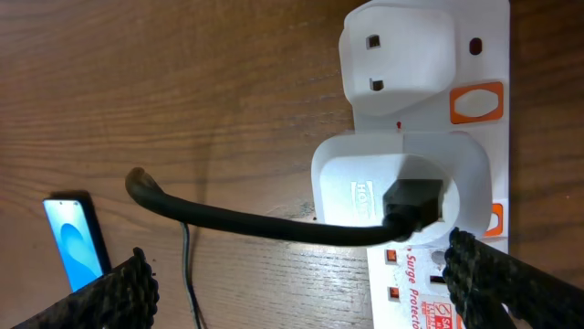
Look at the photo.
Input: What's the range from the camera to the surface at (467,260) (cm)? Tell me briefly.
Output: Close to 8.3 centimeters.
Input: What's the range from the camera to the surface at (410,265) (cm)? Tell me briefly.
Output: Close to 15.1 centimeters.
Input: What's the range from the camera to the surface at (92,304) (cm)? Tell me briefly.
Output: Close to 6.9 centimeters.
